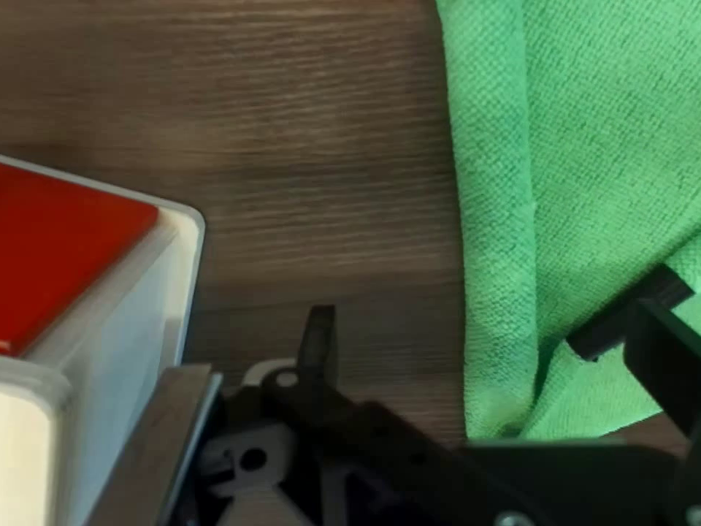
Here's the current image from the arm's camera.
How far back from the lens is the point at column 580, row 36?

The point at column 580, row 36 has a depth from the camera of 17.8 cm.

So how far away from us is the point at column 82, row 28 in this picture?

From where the picture was taken, the point at column 82, row 28 is about 19.9 cm away.

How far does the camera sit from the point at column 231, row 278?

The range from the camera to the point at column 231, row 278 is 23.6 cm.

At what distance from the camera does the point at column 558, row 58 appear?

Seen from the camera, the point at column 558, row 58 lies at a depth of 18.2 cm.

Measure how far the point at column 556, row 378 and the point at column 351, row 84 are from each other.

Between the point at column 556, row 378 and the point at column 351, row 84, the distance is 14.7 cm.

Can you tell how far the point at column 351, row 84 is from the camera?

Looking through the camera, the point at column 351, row 84 is about 19.7 cm away.

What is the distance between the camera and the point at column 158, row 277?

The point at column 158, row 277 appears at a camera distance of 20.3 cm.

